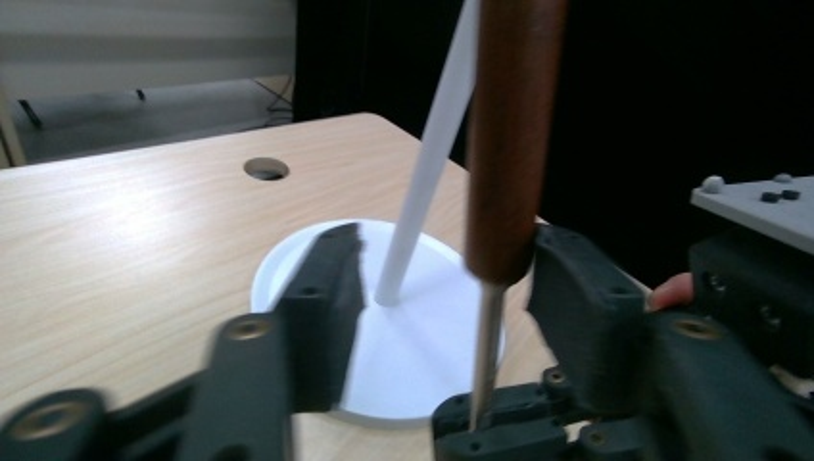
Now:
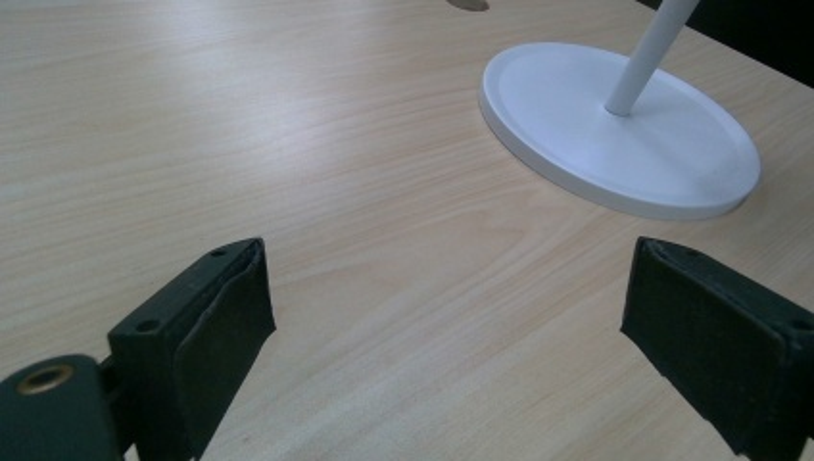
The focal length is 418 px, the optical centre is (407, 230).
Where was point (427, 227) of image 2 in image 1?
out of view
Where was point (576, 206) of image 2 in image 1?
[330, 430]
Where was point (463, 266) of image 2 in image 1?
out of view
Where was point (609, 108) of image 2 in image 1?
[378, 301]
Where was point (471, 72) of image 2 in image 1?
[250, 264]
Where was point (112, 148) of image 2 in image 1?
out of view
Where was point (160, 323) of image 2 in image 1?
on the gripper
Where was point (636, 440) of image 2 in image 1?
out of view
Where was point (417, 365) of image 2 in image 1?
out of view
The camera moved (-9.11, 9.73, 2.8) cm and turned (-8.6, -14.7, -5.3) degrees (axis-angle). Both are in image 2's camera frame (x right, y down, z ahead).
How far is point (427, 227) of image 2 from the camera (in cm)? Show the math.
In image 1: out of view, so can't triangulate
Estimated depth ≈ 22.5 cm
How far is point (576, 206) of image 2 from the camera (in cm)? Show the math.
In image 1: (330, 430)
Lens distortion: small
Corrected for the turn = (330, 430) rotated by (8.6, 14.7, 5.3) degrees = (425, 352)
Parallax in x = 425 - 576 = -151 px
Pixels from centre = 425 - 407 = 18 px
Depth = (focal length · move right - pixels from centre · move ahead) / parallax = (418 · (-9.11) - 18 · 2.8) / (-151) = (-3807.98 - 50.4) / (-151) = -3858.38 / (-151) = 25.6 cm
